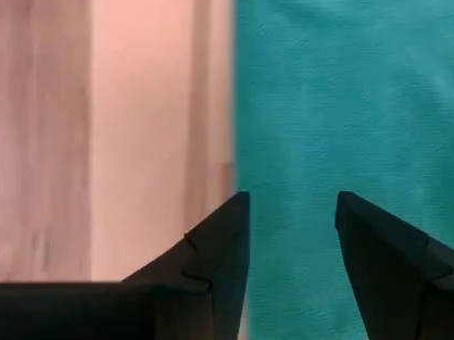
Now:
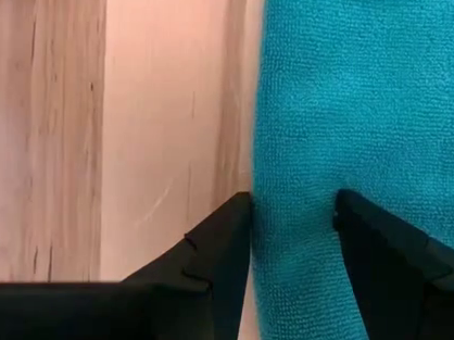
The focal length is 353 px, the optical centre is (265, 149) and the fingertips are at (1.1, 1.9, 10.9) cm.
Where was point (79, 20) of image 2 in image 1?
[69, 33]
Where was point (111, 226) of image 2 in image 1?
[100, 212]
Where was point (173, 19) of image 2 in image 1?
[149, 31]
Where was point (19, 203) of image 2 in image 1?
[20, 194]
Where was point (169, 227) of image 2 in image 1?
[150, 213]
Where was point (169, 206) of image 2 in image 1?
[149, 195]
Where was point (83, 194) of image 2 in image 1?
[74, 186]
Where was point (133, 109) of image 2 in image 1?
[116, 111]
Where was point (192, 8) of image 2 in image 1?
[165, 21]
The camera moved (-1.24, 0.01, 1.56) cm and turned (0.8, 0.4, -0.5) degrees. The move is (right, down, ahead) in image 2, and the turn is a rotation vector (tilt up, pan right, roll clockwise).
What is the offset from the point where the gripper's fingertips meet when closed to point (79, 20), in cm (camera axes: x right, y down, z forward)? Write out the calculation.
In image 1: (69, 33)
Lens distortion: small
Without the rotation = (69, 33) rotated by (-0.8, -0.4, 0.5) degrees = (68, 36)
Parallax in y = 36 - 20 = 16 px
Pixels from centre = 36 - 149 = -113 px
Depth = (focal length * move down - pixels from centre * move ahead) / parallax = (353 * 0.01 - (-113) * 1.56) / 16 = (3.53 - (-176.28)) / 16 = 179.81 / 16 = 11.2 cm
Right of the camera = (x - centre x) * depth / focal length = (79 - 265) * 11.2 / 353 = -5.9 cm
Down from the camera = (y - centre y) * depth / focal length = (20 - 149) * 11.2 / 353 = -4.1 cm
Offset = (right, down, depth) - fingertips = (-5.9, -4.1, 11.2) - (1.1, 1.9, 10.9) = (-7.0, -6.0, 0.3) cm
Between the fingers? no
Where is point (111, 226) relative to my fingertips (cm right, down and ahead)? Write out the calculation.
In image 1: (100, 212)
Lens distortion: small
Without the rotation = (100, 212) rotated by (-0.8, -0.4, 0.5) degrees = (96, 216)
Parallax in x = 96 - 111 = -15 px
Pixels from centre = 96 - 265 = -169 px
Depth = (focal length * move right - pixels from centre * move ahead) / parallax = (353 * (-1.24) - (-169) * 1.56) / (-15) = (-437.72 - (-263.64)) / (-15) = -174.08 / (-15) = 11.6 cm
Right of the camera = (x - centre x) * depth / focal length = (111 - 265) * 11.6 / 353 = -5.1 cm
Down from the camera = (y - centre y) * depth / focal length = (226 - 149) * 11.6 / 353 = 2.5 cm
Offset = (right, down, depth) - fingertips = (-5.1, 2.5, 11.6) - (1.1, 1.9, 10.9) = (-6.2, 0.6, 0.7) cm
Between the fingers? no
